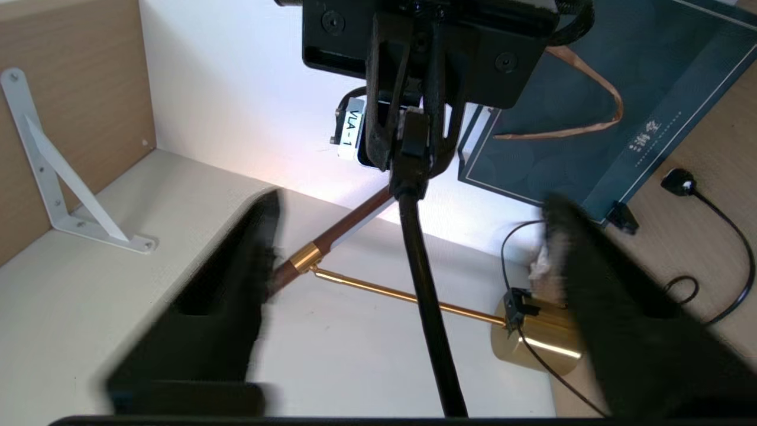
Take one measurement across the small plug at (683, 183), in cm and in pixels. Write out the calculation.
Actual size ≈ 3.7 cm
Endpoints: (666, 175), (694, 189)
Apparent size = √((694 - 666)² + (189 - 175)²) = 31 px
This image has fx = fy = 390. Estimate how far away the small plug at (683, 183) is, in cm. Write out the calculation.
Distance = focal length × actual size / apparent size = 390 × 3.7 / 31 = 46.5 cm
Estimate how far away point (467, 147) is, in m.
0.589
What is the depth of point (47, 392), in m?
0.454
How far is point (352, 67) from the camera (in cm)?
18.4
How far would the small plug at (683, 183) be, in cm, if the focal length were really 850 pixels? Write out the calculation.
Distance = focal length × actual size / apparent size = 850 × 3.7 / 31 = 101.5 cm
